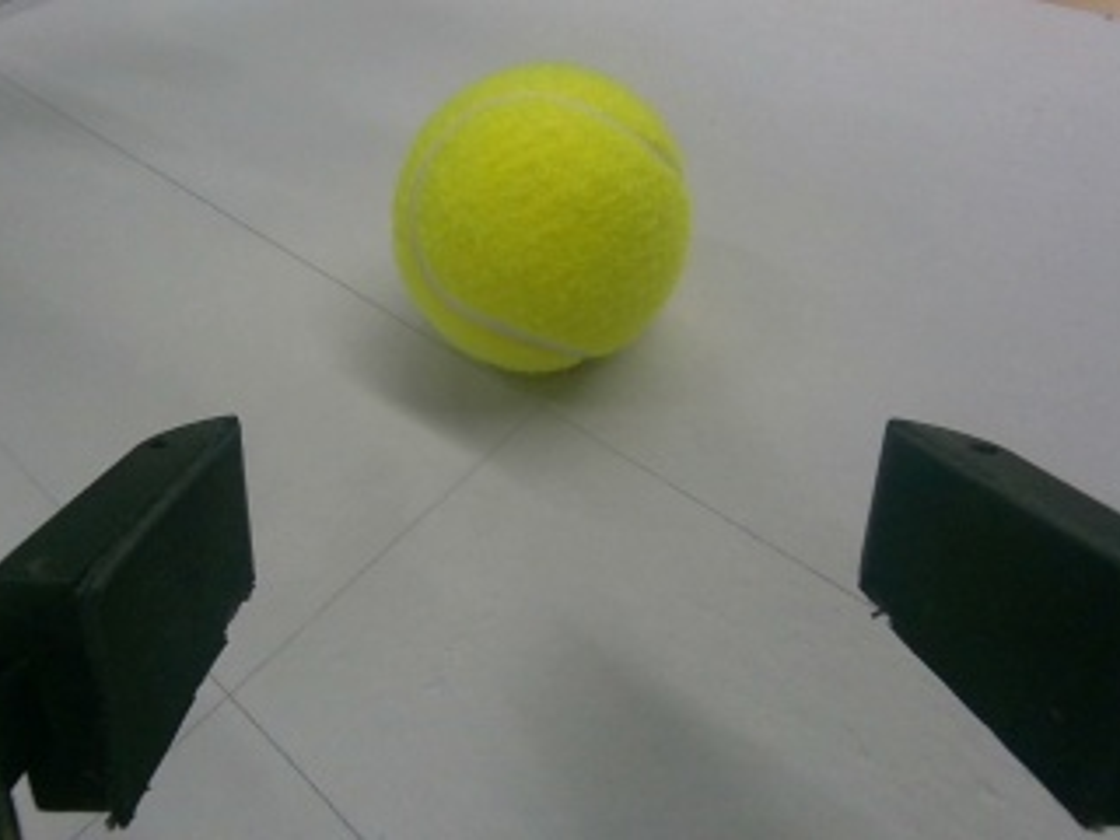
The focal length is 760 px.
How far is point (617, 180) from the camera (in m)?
0.145
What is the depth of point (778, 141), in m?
0.252
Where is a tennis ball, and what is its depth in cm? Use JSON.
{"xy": [540, 197], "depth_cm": 14.3}
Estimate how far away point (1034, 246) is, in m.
0.213
